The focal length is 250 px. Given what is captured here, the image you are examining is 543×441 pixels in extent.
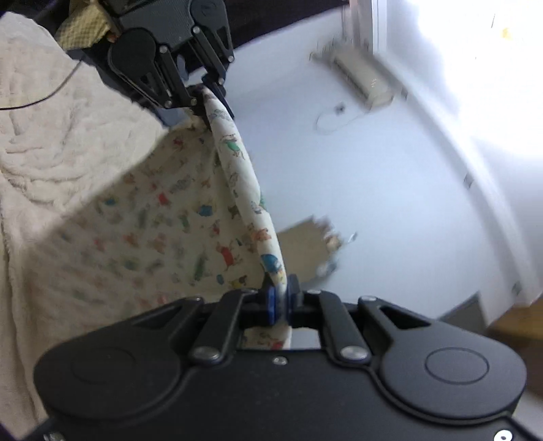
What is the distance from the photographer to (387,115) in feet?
7.255

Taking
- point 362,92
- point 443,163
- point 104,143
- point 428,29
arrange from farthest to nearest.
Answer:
1. point 362,92
2. point 443,163
3. point 428,29
4. point 104,143

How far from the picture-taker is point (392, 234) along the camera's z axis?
192.9cm

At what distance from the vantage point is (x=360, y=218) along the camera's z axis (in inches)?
79.82

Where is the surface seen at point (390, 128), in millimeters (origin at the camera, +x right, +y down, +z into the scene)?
(1064, -909, 2167)

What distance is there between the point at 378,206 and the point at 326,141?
787mm

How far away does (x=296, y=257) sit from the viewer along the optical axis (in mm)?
1653

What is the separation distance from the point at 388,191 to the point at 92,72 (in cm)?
219.4

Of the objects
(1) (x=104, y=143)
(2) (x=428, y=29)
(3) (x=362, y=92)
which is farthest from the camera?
(3) (x=362, y=92)

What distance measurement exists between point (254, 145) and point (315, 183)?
74.5cm

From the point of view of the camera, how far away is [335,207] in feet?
6.894

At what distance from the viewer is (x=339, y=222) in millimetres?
2066

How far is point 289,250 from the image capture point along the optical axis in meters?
1.673

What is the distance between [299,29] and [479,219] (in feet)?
8.362

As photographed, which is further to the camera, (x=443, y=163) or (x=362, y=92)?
(x=362, y=92)

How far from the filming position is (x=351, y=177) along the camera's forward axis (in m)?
2.135

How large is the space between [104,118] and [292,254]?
1344 mm

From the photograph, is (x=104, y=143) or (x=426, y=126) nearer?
(x=104, y=143)

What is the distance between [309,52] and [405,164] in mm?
1658

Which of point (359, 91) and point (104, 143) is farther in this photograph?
point (359, 91)

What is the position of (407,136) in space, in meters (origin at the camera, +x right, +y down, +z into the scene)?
(1.216, -0.828, 2.108)

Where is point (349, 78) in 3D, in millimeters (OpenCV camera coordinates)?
(754, -1577, 2381)

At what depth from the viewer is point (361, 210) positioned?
6.701 ft
